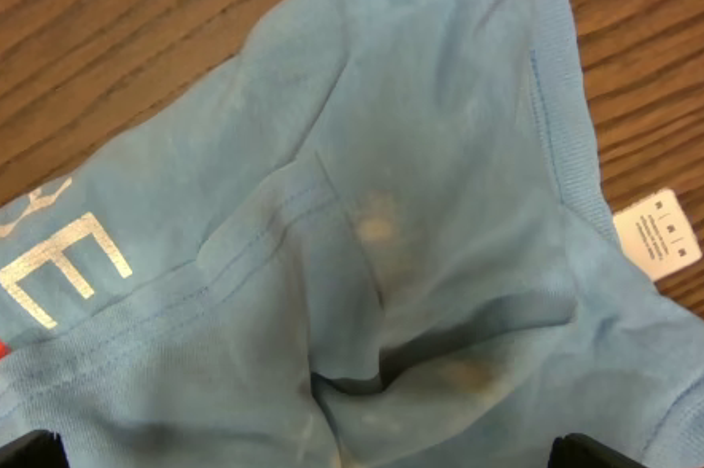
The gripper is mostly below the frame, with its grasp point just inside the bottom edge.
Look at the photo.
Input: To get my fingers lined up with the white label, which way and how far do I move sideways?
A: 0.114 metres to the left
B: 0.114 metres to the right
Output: B
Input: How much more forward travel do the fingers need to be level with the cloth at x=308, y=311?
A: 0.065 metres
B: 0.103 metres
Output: A
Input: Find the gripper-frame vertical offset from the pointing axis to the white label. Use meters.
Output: 0.015 metres up
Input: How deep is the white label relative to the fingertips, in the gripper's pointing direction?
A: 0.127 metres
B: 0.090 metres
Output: B
